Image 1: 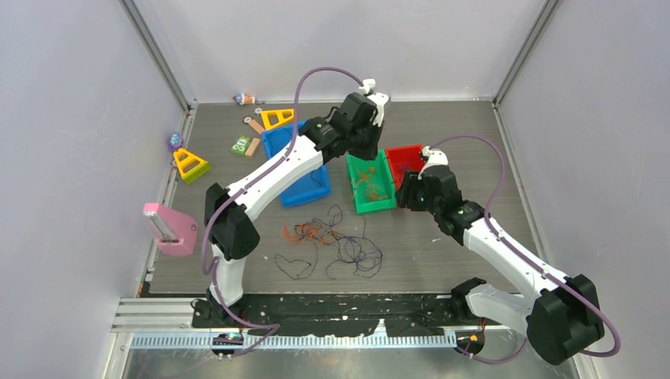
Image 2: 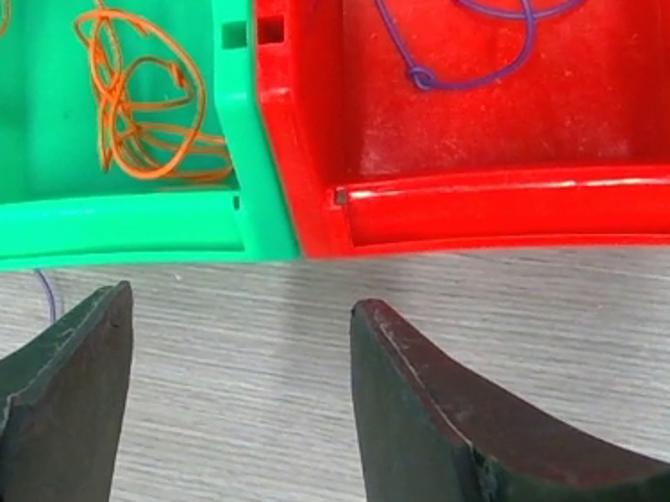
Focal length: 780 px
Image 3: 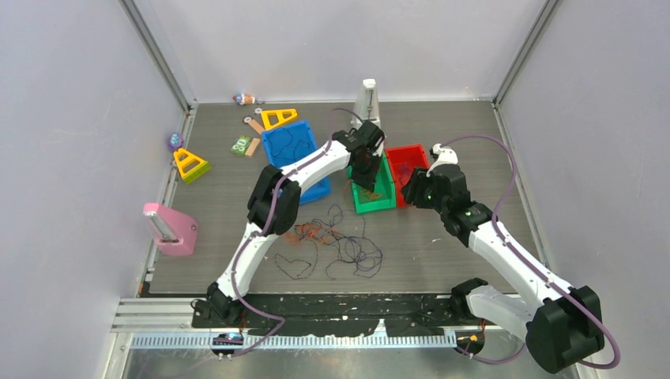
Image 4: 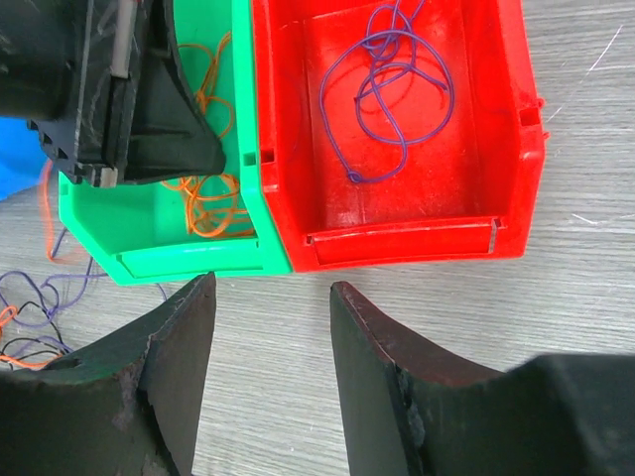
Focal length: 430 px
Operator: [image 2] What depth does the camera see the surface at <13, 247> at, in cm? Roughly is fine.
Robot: About 24 centimeters.
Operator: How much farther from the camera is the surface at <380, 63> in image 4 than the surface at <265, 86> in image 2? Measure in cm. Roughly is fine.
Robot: 9 centimeters.
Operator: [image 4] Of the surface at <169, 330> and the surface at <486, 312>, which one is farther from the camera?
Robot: The surface at <486, 312>.
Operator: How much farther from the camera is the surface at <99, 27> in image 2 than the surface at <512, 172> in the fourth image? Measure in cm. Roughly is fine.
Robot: 7 centimeters.
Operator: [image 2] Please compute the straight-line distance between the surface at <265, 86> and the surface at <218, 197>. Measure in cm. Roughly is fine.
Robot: About 5 centimeters.
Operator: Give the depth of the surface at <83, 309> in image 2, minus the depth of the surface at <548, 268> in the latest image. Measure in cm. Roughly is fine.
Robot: -12 centimeters.
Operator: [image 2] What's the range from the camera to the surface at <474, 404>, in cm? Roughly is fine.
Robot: About 9 centimeters.
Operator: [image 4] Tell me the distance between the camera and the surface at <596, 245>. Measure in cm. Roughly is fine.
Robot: About 24 centimeters.
